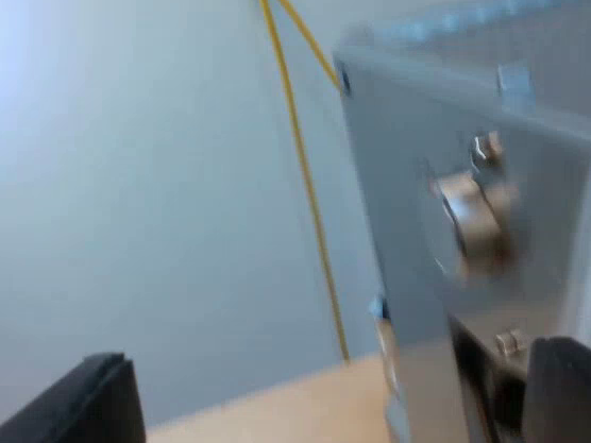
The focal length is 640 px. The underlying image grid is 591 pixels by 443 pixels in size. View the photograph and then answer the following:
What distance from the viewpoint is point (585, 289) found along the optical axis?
17.7 cm

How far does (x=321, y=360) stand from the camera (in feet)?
3.801

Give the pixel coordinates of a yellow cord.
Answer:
(306, 180)

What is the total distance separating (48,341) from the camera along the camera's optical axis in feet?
3.371

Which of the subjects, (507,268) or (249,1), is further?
(249,1)

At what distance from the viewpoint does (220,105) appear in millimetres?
979

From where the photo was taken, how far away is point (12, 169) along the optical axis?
934mm

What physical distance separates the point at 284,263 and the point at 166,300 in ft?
0.663

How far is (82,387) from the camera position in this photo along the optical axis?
10.0cm

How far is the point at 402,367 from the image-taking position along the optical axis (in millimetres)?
419

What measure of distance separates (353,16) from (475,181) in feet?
2.665

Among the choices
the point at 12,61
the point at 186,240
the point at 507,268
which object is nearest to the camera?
the point at 507,268

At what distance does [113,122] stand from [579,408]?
92.3cm

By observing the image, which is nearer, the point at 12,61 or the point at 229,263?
the point at 12,61

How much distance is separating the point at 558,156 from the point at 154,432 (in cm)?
53.2

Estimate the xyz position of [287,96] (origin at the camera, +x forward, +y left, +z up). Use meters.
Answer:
(0.995, 0.012, 0.191)

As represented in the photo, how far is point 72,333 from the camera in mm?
1034

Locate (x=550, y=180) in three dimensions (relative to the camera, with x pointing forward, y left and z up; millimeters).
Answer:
(185, -73, 12)
